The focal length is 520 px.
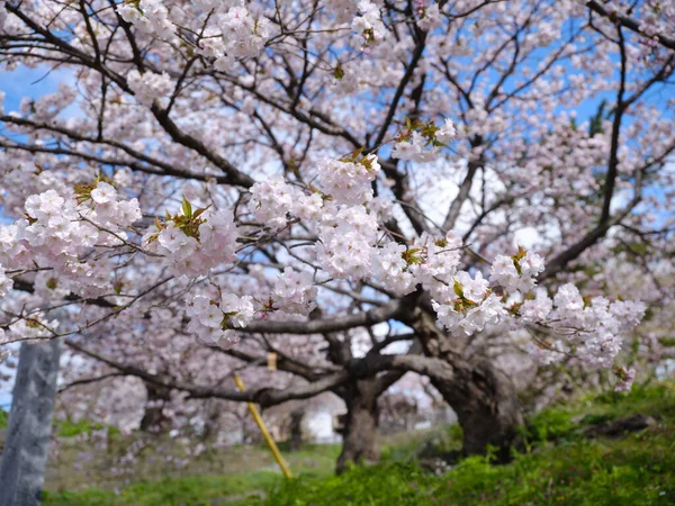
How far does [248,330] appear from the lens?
5922mm

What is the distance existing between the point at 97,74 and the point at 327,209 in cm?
601

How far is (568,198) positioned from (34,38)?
9.61 metres

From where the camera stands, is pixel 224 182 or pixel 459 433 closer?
pixel 224 182

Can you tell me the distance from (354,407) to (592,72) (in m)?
7.20

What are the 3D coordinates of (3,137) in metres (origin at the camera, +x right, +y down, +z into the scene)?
(-3.08, -1.06, 4.76)

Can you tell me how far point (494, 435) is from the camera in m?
6.28

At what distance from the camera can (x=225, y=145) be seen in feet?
25.5

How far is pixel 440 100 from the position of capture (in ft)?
25.2

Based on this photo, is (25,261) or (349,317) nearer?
(25,261)

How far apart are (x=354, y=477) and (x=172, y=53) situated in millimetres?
5397

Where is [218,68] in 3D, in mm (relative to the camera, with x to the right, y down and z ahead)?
(-807, -1259, 3506)

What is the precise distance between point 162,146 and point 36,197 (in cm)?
632

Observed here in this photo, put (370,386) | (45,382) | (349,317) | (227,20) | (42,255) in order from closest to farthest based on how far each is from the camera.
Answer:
1. (42,255)
2. (227,20)
3. (45,382)
4. (349,317)
5. (370,386)

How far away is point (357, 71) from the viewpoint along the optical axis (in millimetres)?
4770

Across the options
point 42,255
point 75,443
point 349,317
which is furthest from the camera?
point 75,443

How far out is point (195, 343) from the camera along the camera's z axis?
934 cm

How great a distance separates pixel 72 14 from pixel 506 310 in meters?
5.92

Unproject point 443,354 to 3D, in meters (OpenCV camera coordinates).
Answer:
(1.37, 1.31, 6.62)

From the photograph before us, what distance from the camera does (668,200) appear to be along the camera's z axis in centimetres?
1016

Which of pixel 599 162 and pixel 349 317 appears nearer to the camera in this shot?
pixel 349 317

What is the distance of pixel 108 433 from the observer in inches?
464

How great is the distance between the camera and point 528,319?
3049 mm
